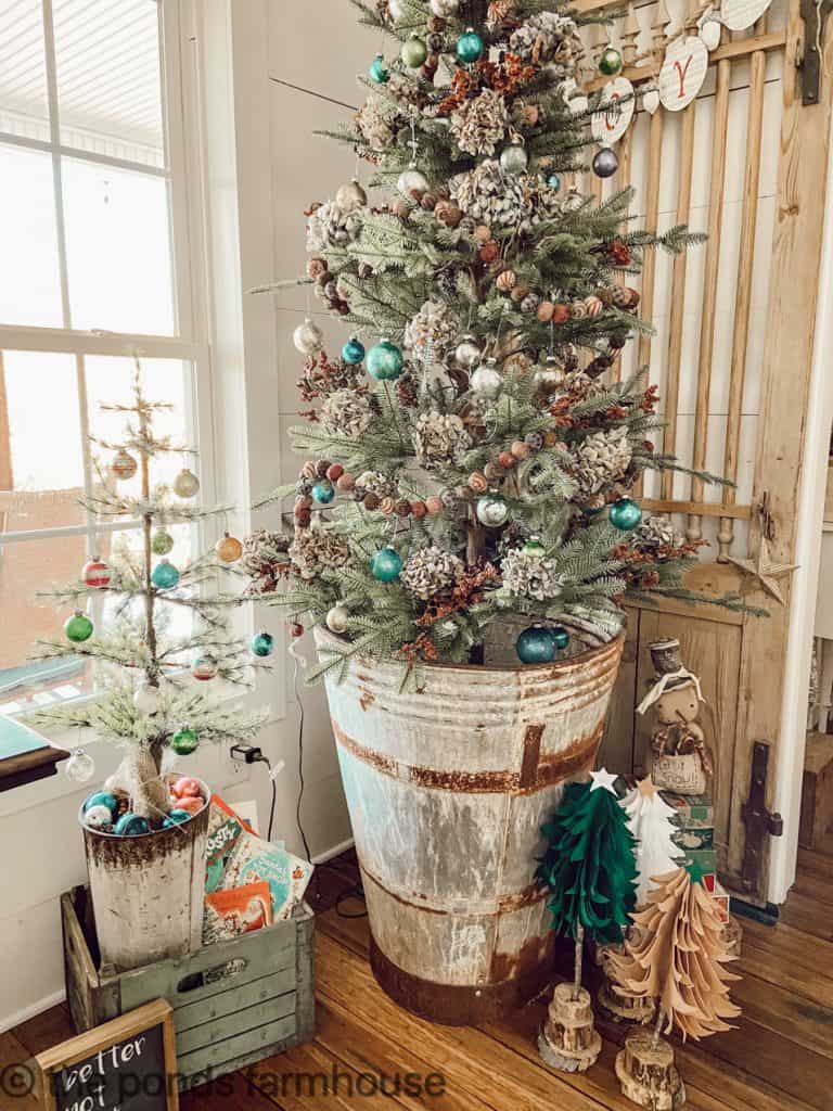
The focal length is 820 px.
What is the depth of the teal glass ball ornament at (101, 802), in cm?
154.9
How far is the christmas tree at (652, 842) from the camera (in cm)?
167.8
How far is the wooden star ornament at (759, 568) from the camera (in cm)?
204.7
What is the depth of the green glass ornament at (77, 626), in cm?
144.0
